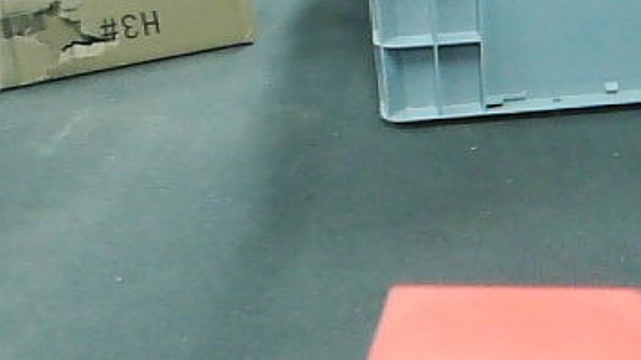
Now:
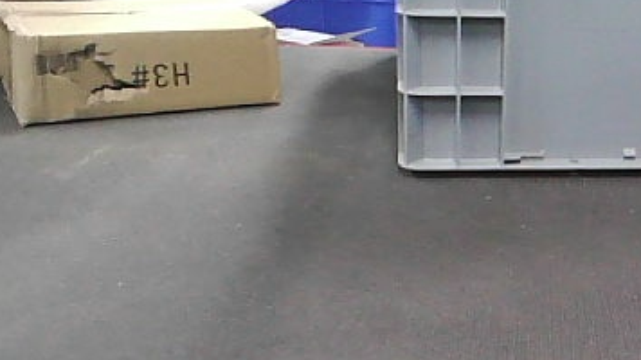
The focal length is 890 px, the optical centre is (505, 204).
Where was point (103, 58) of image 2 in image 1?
[69, 14]
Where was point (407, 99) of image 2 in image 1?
[384, 52]
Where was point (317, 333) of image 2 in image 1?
[317, 323]
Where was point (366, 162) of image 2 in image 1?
[349, 113]
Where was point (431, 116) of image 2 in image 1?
[409, 65]
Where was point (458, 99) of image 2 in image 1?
[435, 49]
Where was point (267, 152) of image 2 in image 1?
[247, 106]
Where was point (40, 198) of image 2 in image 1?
[27, 181]
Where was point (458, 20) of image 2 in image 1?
out of view
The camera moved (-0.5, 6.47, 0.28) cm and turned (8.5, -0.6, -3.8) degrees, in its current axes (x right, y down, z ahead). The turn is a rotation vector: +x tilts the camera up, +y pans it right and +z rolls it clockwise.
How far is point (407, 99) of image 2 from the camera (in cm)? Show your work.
Same point in image 1: (384, 52)
Lens distortion: small
Without the rotation = (384, 52) rotated by (-8.5, 0.6, 3.8) degrees = (401, 178)
Shift in y = 178 − 99 = 79 px
Pixels from centre = 178 − 204 = -26 px
Depth = (focal length × move down − pixels from centre × move ahead) ÷ shift = (890 × 6.47 − (-26) × 0.28) ÷ 79 = (5758.3 − (-7.28)) ÷ 79 = 5765.58 ÷ 79 = 73.0 cm
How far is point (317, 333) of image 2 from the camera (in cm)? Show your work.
Same point in image 1: (317, 323)
Lens distortion: small
Without the rotation = (317, 323) rotated by (-8.5, 0.6, 3.8) degrees = (309, 448)
Shift in y = 448 − 333 = 115 px
Pixels from centre = 448 − 204 = 244 px
Depth = (focal length × move down − pixels from centre × move ahead) ÷ shift = (890 × 6.47 − 244 × 0.28) ÷ 115 = (5758.3 − 68.32) ÷ 115 = 5689.98 ÷ 115 = 49.5 cm
